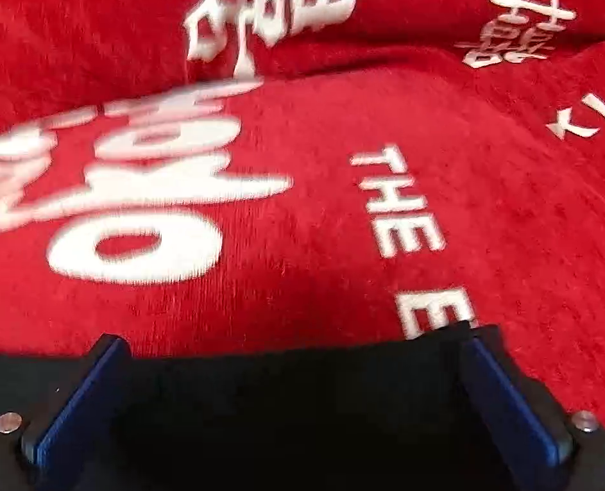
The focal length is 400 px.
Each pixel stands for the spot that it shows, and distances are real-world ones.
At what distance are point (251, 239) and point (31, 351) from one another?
0.139 meters

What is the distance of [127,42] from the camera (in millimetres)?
336

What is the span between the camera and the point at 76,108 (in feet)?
1.240

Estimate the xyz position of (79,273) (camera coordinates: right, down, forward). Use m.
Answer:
(-0.131, 0.018, 0.207)

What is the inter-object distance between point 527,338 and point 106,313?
207mm

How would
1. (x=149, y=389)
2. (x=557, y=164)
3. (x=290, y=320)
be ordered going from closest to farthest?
(x=149, y=389)
(x=290, y=320)
(x=557, y=164)

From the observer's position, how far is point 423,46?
0.385 meters

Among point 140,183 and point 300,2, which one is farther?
point 300,2

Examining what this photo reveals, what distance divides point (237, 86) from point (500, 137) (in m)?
0.262

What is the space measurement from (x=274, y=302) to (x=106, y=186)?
177 millimetres

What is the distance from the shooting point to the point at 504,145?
0.273m

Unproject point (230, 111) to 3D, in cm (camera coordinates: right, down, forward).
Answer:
(-6.6, -12.2, 34.1)

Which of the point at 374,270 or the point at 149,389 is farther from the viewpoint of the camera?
the point at 374,270

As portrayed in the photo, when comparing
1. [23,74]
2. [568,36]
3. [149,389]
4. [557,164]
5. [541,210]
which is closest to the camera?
[149,389]

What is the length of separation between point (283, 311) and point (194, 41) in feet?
1.006

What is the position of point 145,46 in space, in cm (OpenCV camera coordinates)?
(-16.0, -20.2, 34.4)

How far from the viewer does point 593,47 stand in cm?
38.2

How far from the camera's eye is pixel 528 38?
15.37 inches

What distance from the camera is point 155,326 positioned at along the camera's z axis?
0.586ft

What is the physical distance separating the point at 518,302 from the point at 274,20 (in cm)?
33.2

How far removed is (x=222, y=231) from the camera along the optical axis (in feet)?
0.721

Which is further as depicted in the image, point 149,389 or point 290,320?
point 290,320

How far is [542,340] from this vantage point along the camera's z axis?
0.515 feet
